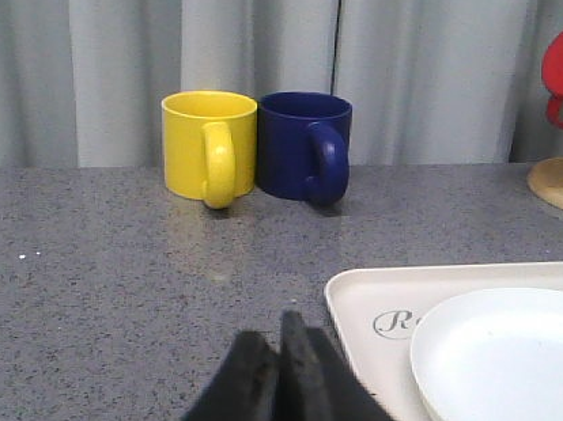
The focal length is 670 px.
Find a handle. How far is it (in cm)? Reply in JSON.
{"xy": [219, 160], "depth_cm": 56.3}
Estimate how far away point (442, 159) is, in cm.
73.2
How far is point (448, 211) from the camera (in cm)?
62.3
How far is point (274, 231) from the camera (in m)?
0.57
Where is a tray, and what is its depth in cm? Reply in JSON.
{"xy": [377, 306], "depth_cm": 46.7}
